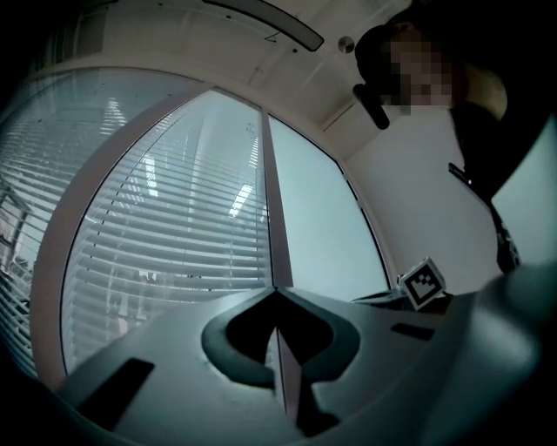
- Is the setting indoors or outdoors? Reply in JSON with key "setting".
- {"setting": "indoors"}
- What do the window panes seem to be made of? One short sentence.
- They seem to be made of glass.
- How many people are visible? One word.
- One
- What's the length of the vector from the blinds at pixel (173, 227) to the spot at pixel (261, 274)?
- It comes to 19.2 centimeters.
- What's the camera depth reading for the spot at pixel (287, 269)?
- Roughly 29.2 centimeters from the viewpoint.
